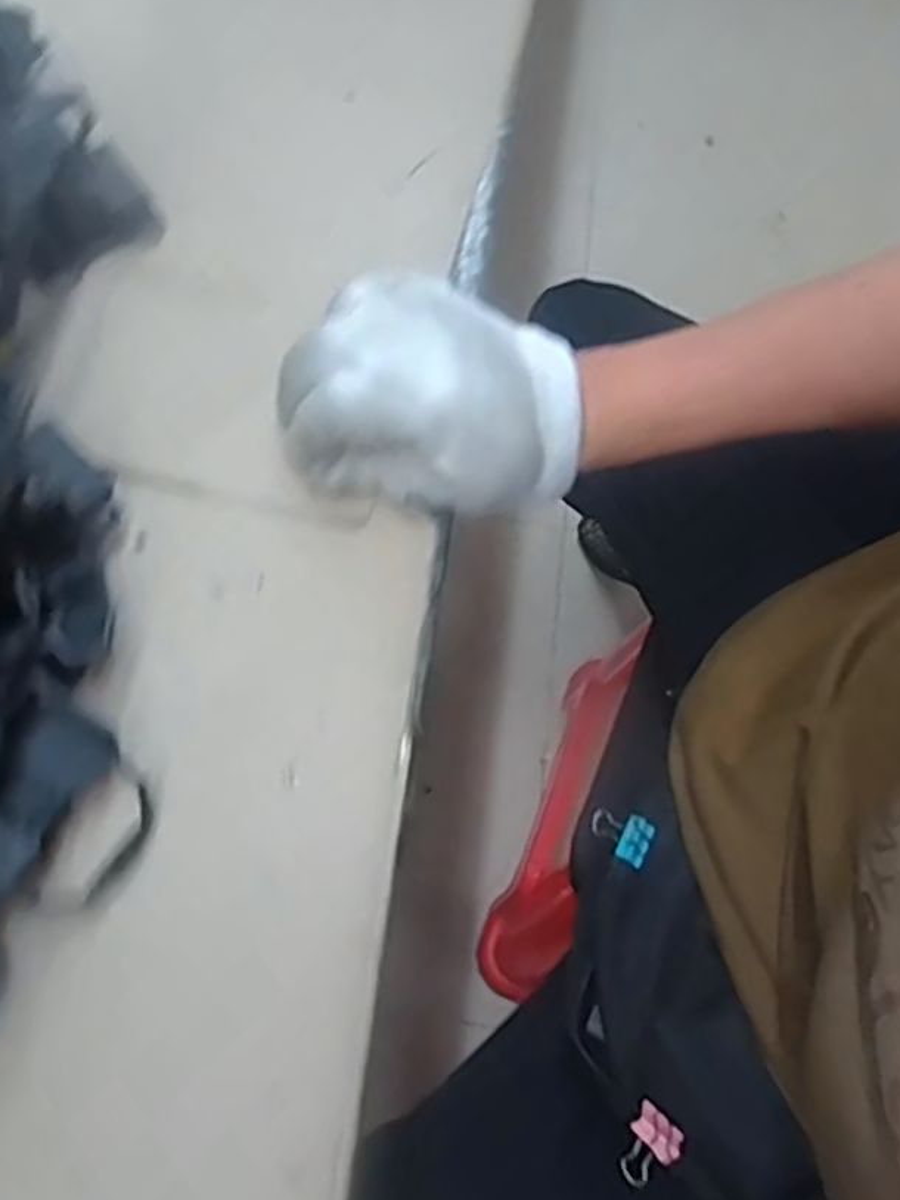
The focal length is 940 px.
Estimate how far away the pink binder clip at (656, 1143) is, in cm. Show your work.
Opposite edges: (676, 1124), (623, 1179)
Actual size ~ 3.1 cm
Apparent size = sqrt((676 - 623)**2 + (1179 - 1124)**2) = 76 px
Depth = focal length * actual size / apparent size = 940 * 3.1 / 76 = 38.3 cm
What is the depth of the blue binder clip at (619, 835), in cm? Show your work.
Opposite edges: (590, 821), (651, 848)
Actual size ~ 3.0 cm
Apparent size = sqrt((651 - 590)**2 + (848 - 821)**2) = 67 px
Depth = focal length * actual size / apparent size = 940 * 3.0 / 67 = 42.1 cm
